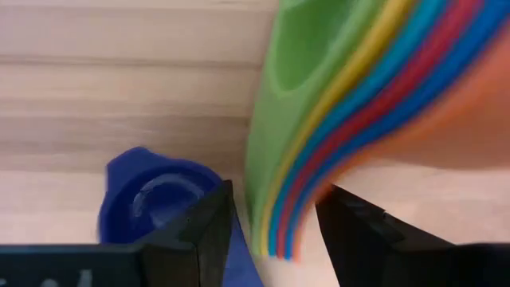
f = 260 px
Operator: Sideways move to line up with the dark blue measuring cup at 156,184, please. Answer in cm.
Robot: 5.5 centimeters left, approximately.
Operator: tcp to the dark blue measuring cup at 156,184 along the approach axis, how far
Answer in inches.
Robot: About 0.3 inches, forward only.
